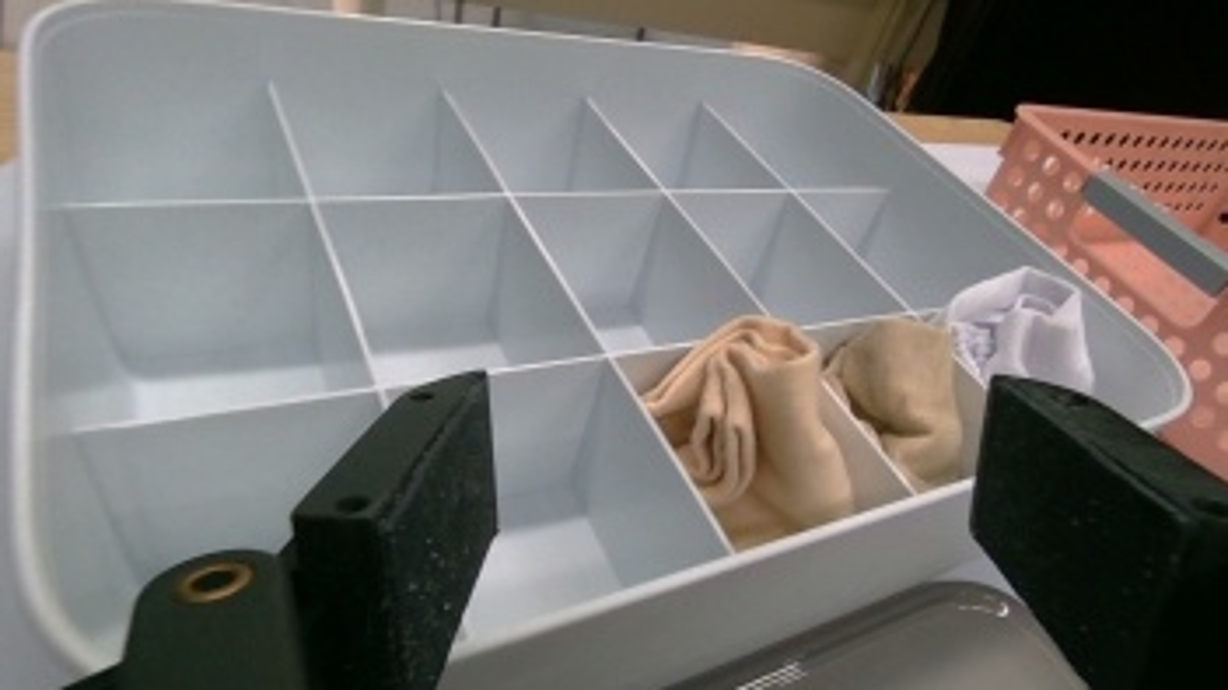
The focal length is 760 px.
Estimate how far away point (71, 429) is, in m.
0.149
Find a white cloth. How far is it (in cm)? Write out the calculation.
Location: (1012, 316)
Endpoints: (942, 316), (1081, 332)
Apparent size = √((1081 - 942)² + (332 - 316)²) = 140 px
Actual size ≈ 5.0 cm
Distance = focal length · actual size / apparent size = 760 · 5.0 / 140 = 27.1 cm
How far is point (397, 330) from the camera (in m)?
0.268
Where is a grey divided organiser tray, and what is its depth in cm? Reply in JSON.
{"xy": [355, 208], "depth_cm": 23.0}
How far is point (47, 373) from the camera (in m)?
0.140
